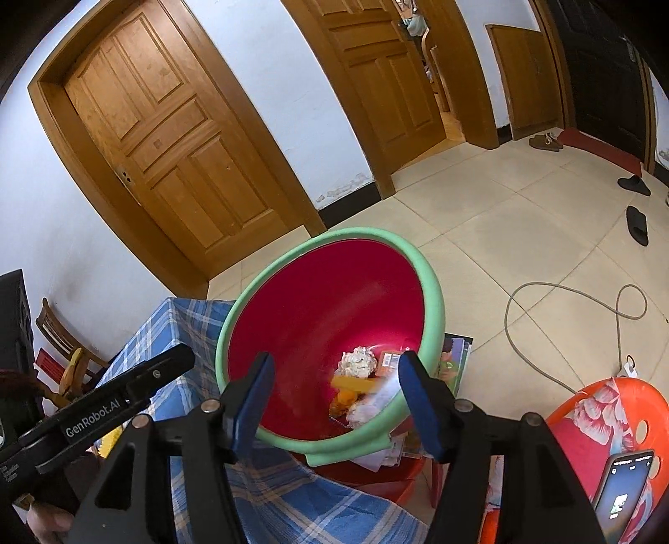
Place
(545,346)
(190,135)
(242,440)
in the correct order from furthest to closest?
(190,135) → (545,346) → (242,440)

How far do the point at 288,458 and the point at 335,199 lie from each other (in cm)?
123.2

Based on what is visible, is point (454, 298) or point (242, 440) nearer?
point (242, 440)

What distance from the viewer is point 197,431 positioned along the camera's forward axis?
6.4 centimetres

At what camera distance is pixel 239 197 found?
1330 mm

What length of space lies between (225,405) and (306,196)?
1.250m

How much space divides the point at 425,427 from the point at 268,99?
4.040 ft

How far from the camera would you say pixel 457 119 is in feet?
5.114

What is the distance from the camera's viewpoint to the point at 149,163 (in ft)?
3.376

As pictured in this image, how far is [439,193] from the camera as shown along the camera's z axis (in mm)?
1180

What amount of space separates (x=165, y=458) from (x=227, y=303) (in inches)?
20.11

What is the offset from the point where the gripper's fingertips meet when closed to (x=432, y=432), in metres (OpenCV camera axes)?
(0.032, 0.011, -0.056)

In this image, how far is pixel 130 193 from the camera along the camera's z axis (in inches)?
42.31

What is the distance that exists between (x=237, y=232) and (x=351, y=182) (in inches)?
29.32

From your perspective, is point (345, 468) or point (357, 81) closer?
point (345, 468)

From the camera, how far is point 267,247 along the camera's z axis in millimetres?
1533

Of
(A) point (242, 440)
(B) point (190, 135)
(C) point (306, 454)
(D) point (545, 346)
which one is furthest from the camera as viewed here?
(B) point (190, 135)

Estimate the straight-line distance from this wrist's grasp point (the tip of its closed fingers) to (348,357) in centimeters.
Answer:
31.6

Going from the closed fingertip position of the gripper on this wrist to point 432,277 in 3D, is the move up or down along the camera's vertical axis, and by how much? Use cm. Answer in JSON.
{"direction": "up", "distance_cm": 4.8}

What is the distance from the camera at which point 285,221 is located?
1.496 meters

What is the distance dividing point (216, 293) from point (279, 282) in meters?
1.304

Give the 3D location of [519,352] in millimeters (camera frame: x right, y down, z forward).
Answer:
(511, 171, 564)

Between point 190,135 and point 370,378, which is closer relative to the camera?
point 370,378

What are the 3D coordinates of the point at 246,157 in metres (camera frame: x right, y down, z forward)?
(-0.476, -0.714, 1.189)

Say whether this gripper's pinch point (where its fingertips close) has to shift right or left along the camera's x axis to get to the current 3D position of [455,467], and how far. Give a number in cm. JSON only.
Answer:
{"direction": "right", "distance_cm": 3.2}

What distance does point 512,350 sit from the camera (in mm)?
579

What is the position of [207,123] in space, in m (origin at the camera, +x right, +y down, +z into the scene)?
(-0.660, -0.869, 1.004)
